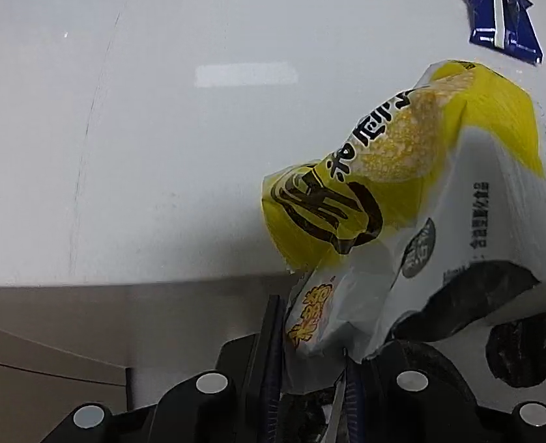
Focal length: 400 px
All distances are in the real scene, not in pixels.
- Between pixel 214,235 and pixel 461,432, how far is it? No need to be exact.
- Best guess: 165 millimeters.
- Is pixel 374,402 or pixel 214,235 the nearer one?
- Should be pixel 374,402.
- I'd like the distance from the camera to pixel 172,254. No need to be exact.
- Pixel 172,254 sits about 202 millimeters away.
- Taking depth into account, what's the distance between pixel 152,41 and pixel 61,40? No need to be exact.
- The distance is about 86 millimeters.
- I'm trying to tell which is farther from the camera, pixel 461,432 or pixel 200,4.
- It's pixel 200,4.
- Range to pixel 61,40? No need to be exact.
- Roughly 273 millimeters from the viewpoint.
